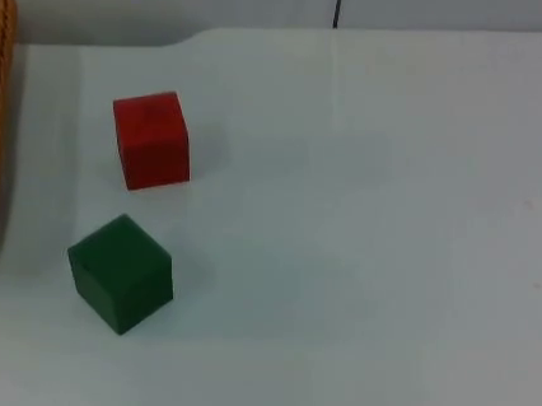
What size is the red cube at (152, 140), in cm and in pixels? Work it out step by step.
Real span: about 6.6 cm
Endpoints: (146, 96), (159, 184)
Span in the image = sqrt((159 - 146)^2 + (184 - 96)^2) = 89 px
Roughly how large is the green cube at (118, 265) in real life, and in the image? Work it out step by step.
Real span: about 6.6 cm
Endpoints: (95, 232), (150, 312)
Span in the image = sqrt((150 - 95)^2 + (312 - 232)^2) = 97 px
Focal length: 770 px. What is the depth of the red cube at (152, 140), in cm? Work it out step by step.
Depth = focal length * real span / span in the image = 770 * 6.6 / 89 = 57.1 cm
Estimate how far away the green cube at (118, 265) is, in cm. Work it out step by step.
Depth = focal length * real span / span in the image = 770 * 6.6 / 97 = 52.4 cm
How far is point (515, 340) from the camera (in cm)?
51.3
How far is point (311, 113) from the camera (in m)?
0.643
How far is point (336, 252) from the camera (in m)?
0.560
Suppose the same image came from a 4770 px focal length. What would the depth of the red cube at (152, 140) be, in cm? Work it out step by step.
Depth = focal length * real span / span in the image = 4770 * 6.6 / 89 = 353.7 cm
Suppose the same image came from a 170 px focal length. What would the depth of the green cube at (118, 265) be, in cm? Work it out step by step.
Depth = focal length * real span / span in the image = 170 * 6.6 / 97 = 11.6 cm
